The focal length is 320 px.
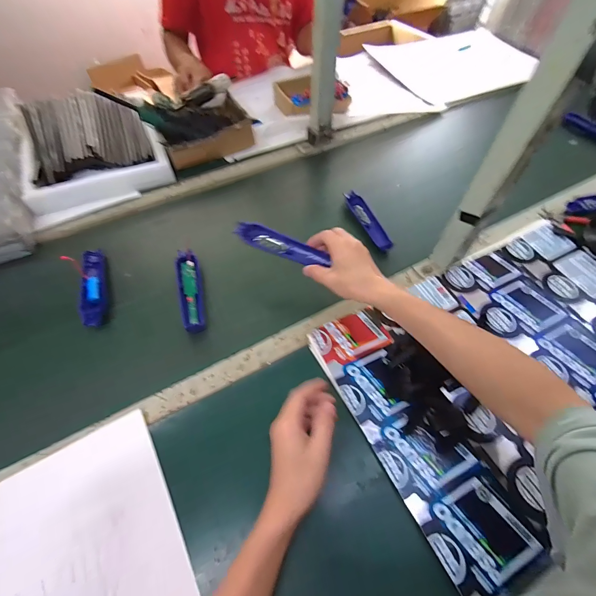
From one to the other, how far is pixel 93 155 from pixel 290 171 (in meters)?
0.43

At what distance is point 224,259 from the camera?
74.6 cm

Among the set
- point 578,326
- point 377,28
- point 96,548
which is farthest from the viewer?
point 377,28

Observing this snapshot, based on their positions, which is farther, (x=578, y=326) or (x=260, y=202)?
(x=260, y=202)

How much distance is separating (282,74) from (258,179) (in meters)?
0.52

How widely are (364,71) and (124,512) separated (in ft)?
4.07

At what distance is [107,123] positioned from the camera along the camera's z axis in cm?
76.0

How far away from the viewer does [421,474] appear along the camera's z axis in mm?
392

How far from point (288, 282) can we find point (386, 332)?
345 millimetres

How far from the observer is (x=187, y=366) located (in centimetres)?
64.3

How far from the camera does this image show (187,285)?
0.57 meters

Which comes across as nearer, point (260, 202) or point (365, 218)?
point (365, 218)

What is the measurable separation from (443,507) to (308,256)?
372 mm

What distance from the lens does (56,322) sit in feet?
1.53

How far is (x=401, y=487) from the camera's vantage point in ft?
1.27

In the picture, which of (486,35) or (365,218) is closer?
(365,218)

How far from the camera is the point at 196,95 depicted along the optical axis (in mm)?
773

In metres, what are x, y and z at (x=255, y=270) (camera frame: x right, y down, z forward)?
(-0.104, -0.068, 0.774)

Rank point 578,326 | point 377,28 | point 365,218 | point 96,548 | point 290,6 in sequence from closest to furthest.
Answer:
1. point 96,548
2. point 578,326
3. point 365,218
4. point 290,6
5. point 377,28

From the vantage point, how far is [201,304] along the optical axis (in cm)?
53.5

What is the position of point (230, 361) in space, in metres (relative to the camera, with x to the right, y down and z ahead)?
(-0.103, 0.097, 0.486)

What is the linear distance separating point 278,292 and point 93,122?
1.967 ft

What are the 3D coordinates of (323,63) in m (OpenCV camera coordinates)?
(0.052, -0.483, 0.652)
